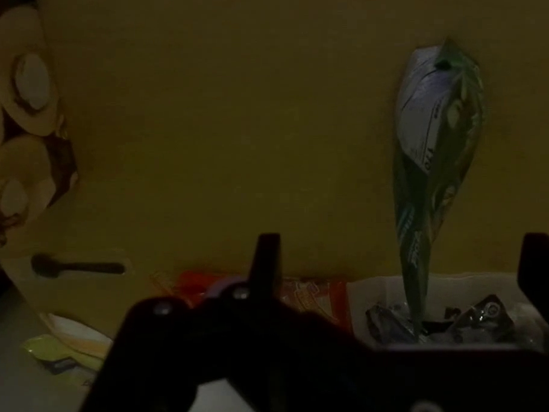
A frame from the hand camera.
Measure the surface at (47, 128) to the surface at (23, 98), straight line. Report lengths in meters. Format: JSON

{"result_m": 0.039}

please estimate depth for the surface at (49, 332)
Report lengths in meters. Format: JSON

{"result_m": 0.722}

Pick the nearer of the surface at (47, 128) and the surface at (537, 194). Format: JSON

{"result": "surface at (537, 194)"}

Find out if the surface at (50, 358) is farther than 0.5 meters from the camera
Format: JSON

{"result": true}

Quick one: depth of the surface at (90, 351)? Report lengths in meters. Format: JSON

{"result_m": 0.657}

